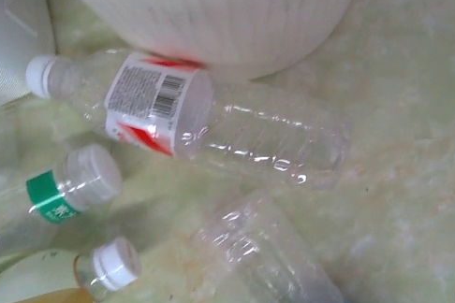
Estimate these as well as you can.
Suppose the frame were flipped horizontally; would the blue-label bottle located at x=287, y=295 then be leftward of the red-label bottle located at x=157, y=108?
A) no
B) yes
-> B
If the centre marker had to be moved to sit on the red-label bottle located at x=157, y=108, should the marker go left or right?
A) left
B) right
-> A
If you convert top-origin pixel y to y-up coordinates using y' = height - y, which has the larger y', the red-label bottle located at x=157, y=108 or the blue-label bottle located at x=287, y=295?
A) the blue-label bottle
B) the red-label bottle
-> B
